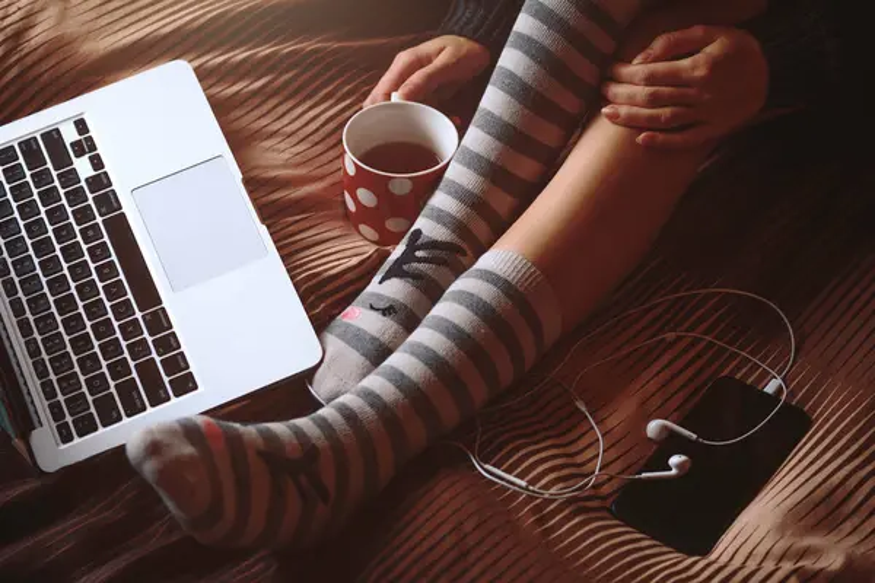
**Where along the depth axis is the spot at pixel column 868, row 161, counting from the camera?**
1181 millimetres

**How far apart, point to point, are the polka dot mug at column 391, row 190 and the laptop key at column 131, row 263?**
211 millimetres

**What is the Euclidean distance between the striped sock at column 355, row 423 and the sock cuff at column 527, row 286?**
167 millimetres

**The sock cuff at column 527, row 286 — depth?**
1020 millimetres

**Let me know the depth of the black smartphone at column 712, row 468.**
1029 millimetres

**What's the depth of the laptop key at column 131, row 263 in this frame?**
1050 millimetres

